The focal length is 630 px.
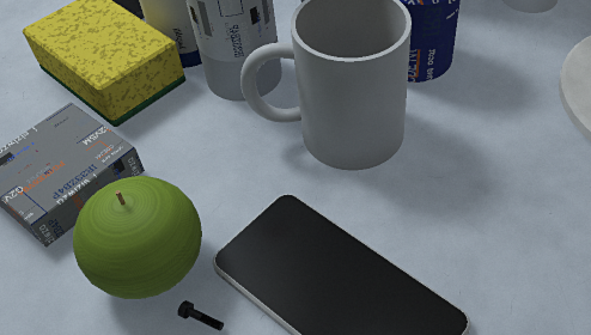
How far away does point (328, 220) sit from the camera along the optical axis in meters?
0.401

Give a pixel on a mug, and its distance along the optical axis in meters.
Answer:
(343, 90), 0.378 meters

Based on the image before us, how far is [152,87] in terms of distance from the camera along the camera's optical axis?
48.5 centimetres

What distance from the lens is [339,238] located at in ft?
1.285

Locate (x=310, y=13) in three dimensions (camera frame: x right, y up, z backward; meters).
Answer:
(0.010, 0.100, -0.407)

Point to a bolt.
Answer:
[190, 311]

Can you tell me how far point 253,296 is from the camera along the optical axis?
37.3 centimetres

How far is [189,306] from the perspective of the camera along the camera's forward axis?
37.3cm

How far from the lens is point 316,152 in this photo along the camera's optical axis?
439mm

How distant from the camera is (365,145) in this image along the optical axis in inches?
16.39

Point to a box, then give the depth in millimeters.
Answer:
(55, 171), 424 millimeters

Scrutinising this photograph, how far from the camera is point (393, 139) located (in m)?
0.426
